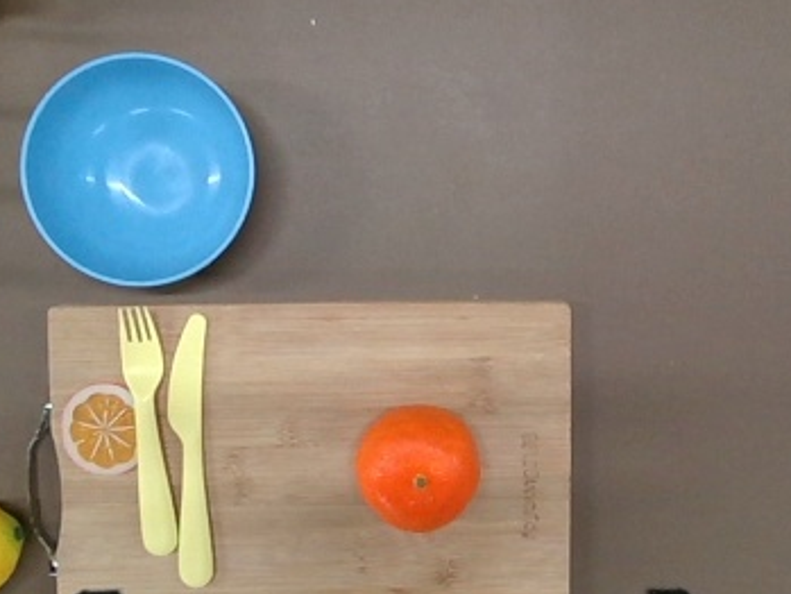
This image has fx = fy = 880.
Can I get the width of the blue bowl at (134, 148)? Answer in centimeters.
Somewhere near 13.4 centimeters.
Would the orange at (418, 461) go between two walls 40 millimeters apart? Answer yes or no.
no
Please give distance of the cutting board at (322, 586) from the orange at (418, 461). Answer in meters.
Somewhere around 0.129 meters.
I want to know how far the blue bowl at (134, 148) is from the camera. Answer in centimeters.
I'd estimate 54.9 centimeters.
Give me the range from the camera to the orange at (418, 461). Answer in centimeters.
It's 50.6 centimeters away.
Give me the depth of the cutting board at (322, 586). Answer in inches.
Somewhere near 22.3 inches.
